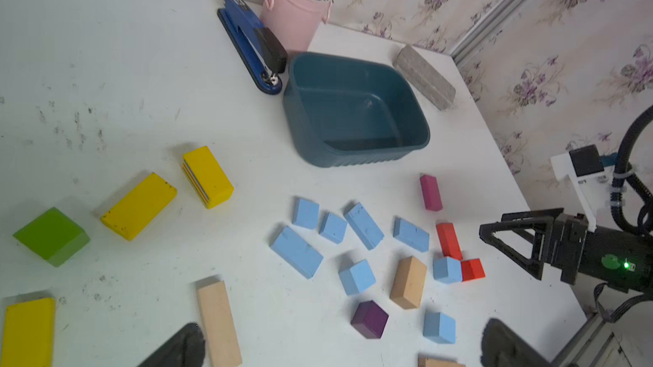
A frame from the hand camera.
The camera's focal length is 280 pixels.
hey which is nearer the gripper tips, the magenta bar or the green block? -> the green block
